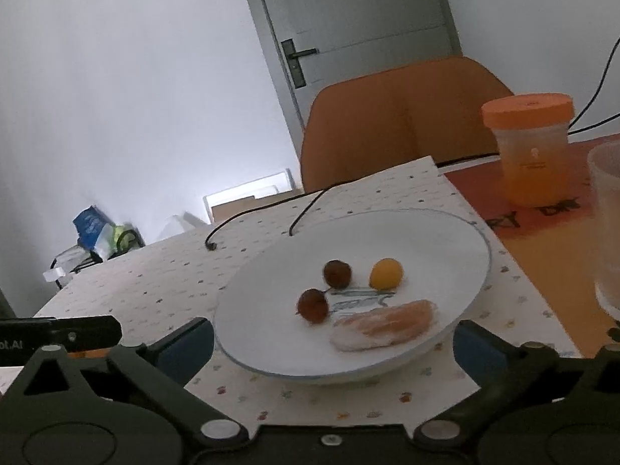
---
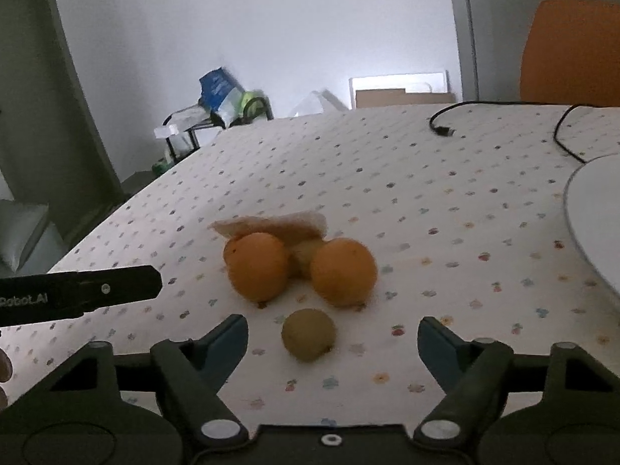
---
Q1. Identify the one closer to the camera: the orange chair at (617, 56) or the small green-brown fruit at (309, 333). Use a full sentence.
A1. For the orange chair at (617, 56) versus the small green-brown fruit at (309, 333), closer to the camera is the small green-brown fruit.

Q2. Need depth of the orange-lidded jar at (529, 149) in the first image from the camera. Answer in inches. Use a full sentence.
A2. Measured from the camera, the orange-lidded jar at (529, 149) in the first image is 12.7 in away.

